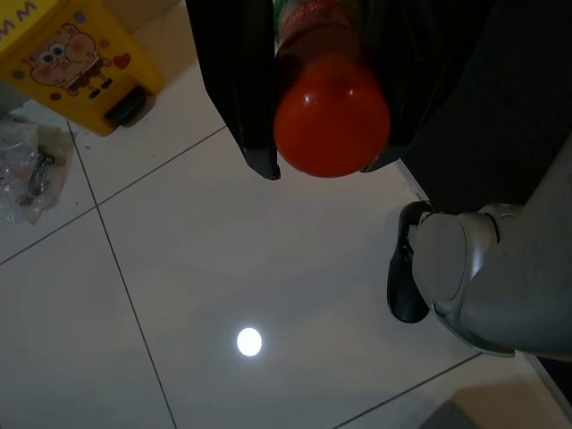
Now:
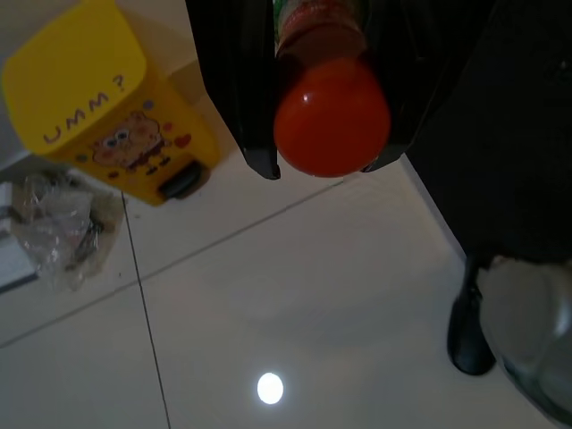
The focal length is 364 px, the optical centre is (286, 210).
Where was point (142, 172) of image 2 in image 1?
[85, 95]
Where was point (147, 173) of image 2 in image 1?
[90, 97]
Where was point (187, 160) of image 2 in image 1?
[130, 84]
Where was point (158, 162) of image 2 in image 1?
[100, 84]
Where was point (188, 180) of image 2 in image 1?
[132, 107]
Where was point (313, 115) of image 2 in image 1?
on the gripper
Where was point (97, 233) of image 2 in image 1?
[49, 166]
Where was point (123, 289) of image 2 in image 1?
[82, 217]
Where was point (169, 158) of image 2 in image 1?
[110, 80]
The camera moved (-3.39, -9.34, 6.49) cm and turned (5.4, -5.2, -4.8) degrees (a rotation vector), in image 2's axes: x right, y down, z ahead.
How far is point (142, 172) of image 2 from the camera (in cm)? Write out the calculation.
Same point in image 1: (85, 95)
Lens distortion: small
Without the rotation = (85, 95) rotated by (-5.4, 5.2, 4.8) degrees = (139, 122)
Shift in y = 122 - 172 = -50 px
Pixels from centre = 122 - 210 = -88 px
Depth = (focal length * move down - pixels from centre * move ahead) / shift = (364 * (-9.34) - (-88) * 6.49) / (-50) = (-3399.76 - (-571.12)) / (-50) = -2828.64 / (-50) = 56.6 cm
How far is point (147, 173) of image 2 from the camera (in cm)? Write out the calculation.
Same point in image 1: (90, 97)
Lens distortion: small
Without the rotation = (90, 97) rotated by (-5.4, 5.2, 4.8) degrees = (143, 124)
Shift in y = 124 - 173 = -49 px
Pixels from centre = 124 - 210 = -86 px
Depth = (focal length * move down - pixels from centre * move ahead) / shift = (364 * (-9.34) - (-86) * 6.49) / (-49) = (-3399.76 - (-558.14)) / (-49) = -2841.62 / (-49) = 58.0 cm
